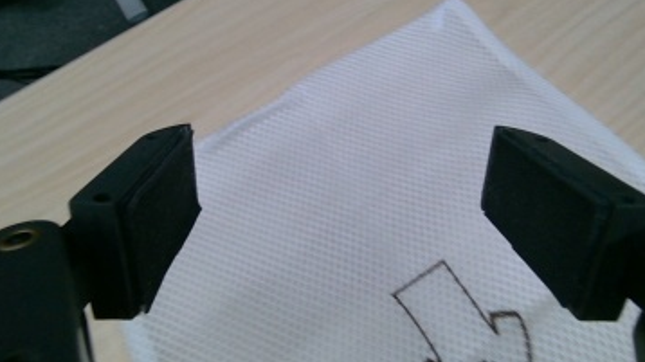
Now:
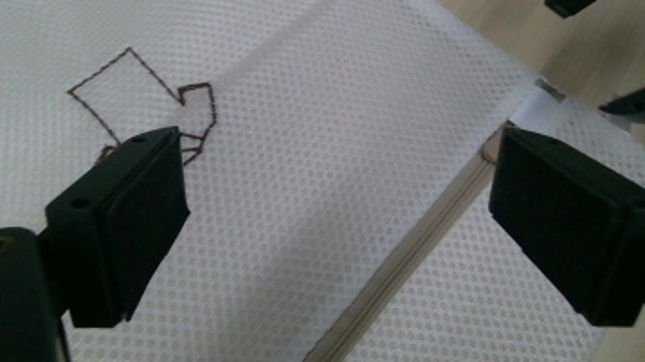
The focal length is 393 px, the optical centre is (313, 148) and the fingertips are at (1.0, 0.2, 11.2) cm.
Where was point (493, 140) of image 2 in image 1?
out of view
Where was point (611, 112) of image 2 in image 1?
out of view
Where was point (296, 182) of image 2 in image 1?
out of view
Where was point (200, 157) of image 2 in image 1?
out of view
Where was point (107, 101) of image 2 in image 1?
[427, 312]
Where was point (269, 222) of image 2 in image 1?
out of view
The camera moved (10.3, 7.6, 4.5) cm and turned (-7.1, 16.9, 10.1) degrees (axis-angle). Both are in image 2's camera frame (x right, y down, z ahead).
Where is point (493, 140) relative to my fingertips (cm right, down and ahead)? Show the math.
In image 1: out of view, so can't triangulate
Depth by eye ≈ 19.1 cm
Right of the camera = (x − centre x) × depth ÷ focal length = (493 − 313) × 19.1 ÷ 393 = 8.7 cm
Down from the camera = (y − centre y) × depth ÷ focal length = (140 − 148) × 19.1 ÷ 393 = -0.4 cm
From the fingertips = (right, down, depth) − fingertips = (8.7, -0.4, 19.1) − (1.0, 0.2, 11.2) = (7.7, -0.6, 7.9) cm
Between the fingers? no
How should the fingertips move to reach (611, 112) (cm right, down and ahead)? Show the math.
In image 1: out of view, so can't triangulate
Depth by eye ≈ 18.8 cm
Right of the camera = (x − centre x) × depth ÷ focal length = (611 − 313) × 18.8 ÷ 393 = 14.3 cm
Down from the camera = (y − centre y) × depth ÷ focal length = (112 − 148) × 18.8 ÷ 393 = -1.7 cm
From the fingertips = (right, down, depth) − fingertips = (14.3, -1.7, 18.8) − (1.0, 0.2, 11.2) = (13.3, -1.9, 7.6) cm
Between the fingers? no
